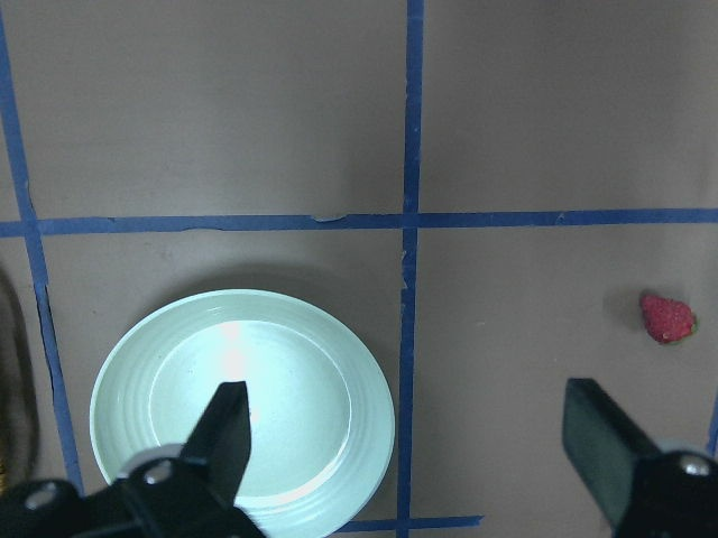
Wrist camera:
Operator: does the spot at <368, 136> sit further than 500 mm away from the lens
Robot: No.
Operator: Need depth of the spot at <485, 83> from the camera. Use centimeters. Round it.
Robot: 32 cm, roughly.
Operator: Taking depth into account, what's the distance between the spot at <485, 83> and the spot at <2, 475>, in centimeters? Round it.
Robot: Roughly 41 cm.
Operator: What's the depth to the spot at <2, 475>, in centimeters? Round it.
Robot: Roughly 35 cm.
